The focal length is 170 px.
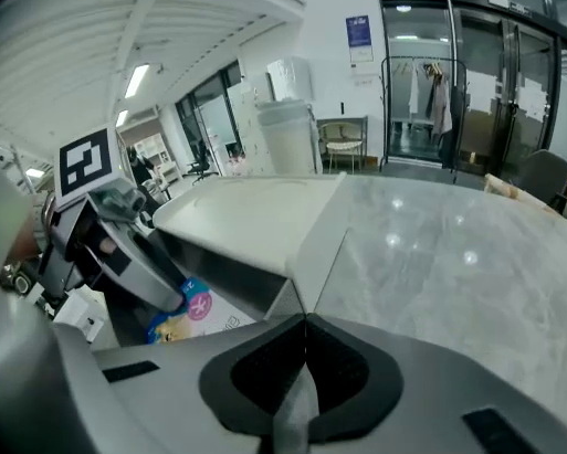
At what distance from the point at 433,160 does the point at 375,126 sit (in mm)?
1111

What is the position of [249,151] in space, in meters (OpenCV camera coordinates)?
(-0.676, -1.439, 3.085)

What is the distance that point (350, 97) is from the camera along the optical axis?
1.916 m

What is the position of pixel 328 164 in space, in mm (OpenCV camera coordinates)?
(740, -1068, 2640)

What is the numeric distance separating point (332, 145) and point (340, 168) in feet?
2.422

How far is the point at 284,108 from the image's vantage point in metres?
0.236

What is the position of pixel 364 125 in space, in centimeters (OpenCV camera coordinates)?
(102.3, -136.5, 185.9)

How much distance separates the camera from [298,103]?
23.4 centimetres

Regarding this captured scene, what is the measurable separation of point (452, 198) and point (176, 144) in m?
6.913

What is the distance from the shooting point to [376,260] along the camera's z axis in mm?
182

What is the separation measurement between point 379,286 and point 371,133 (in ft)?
8.725

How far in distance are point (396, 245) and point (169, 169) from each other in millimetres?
6950

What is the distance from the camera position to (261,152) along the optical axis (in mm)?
2928

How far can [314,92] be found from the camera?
2147mm

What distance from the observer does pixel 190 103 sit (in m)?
4.103

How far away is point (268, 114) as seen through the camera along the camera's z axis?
0.251m

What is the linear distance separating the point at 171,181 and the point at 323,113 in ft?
18.518

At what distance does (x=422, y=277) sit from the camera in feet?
0.471
